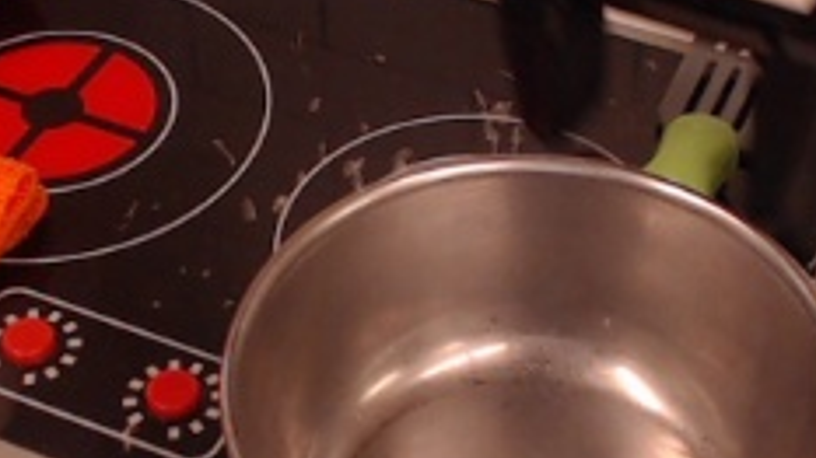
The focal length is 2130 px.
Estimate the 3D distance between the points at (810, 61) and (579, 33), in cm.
6.8
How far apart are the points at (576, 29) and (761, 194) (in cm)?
5.8
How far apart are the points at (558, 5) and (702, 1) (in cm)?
3.4
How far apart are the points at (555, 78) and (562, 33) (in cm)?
1.1
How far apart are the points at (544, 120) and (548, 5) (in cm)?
3.4
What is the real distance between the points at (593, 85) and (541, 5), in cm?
4.3
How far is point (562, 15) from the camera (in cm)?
47.7
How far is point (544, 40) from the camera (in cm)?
47.6
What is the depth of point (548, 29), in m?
0.47
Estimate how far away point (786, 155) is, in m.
0.46
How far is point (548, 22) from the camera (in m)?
0.47
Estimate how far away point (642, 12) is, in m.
0.47
